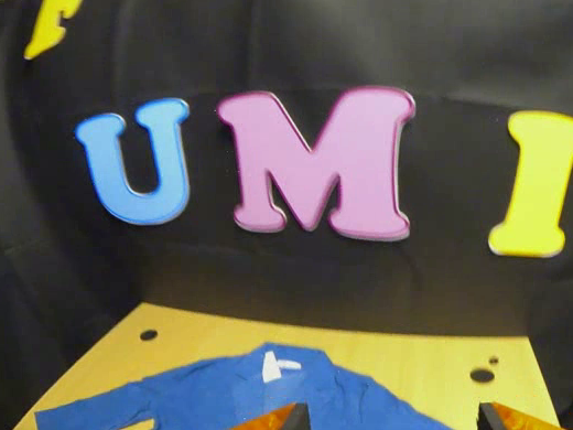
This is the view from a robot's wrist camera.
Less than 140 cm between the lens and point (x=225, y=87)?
yes
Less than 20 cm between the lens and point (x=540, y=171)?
no
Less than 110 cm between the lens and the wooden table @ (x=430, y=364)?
yes
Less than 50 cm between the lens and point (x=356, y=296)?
no
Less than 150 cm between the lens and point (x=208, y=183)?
yes
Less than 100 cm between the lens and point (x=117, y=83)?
yes
